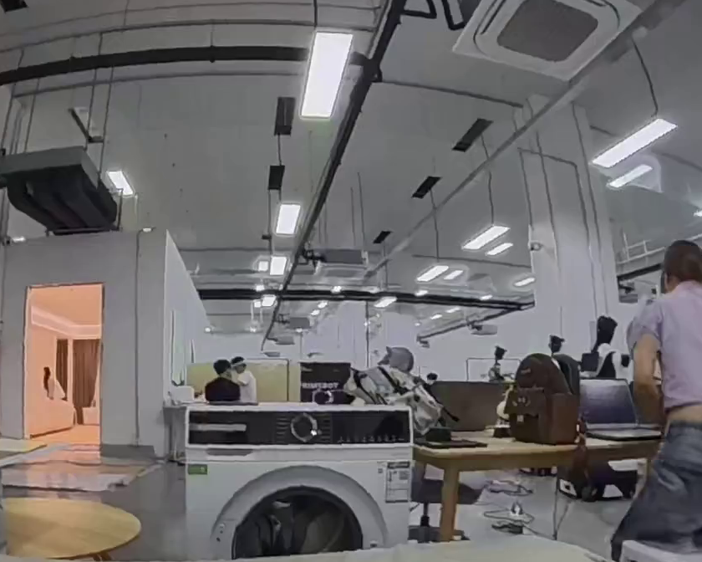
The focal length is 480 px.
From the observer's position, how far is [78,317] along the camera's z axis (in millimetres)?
5858

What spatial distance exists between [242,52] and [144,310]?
3579mm

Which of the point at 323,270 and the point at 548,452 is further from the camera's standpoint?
the point at 323,270

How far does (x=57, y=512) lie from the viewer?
4.548 feet

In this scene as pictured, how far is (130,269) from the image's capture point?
229.55 inches

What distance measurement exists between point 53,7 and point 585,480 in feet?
21.315

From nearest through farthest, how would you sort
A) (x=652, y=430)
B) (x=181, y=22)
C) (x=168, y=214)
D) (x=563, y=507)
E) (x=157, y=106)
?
(x=652, y=430), (x=563, y=507), (x=181, y=22), (x=157, y=106), (x=168, y=214)

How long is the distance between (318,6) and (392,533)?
443.8 cm

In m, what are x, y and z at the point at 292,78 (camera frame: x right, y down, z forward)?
(-0.674, -2.883, 6.445)

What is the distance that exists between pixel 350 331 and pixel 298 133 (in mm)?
3416

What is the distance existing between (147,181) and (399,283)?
4.914 m

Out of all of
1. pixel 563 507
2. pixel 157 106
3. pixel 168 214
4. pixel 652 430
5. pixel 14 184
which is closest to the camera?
pixel 652 430

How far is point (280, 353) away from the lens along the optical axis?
7747 millimetres

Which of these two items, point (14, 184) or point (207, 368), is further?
point (207, 368)

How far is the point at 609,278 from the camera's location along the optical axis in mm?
6406

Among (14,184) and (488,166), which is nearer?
(14,184)

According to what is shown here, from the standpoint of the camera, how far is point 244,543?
104.6 cm

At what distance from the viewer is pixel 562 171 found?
6749 mm

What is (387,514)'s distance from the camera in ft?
3.713

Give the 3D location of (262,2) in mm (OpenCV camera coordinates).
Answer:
(-647, -2642, 4035)

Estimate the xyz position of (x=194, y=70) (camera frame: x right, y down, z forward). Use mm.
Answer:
(-1907, -2932, 5922)

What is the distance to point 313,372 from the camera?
7.485 meters

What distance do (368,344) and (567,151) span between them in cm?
444.7
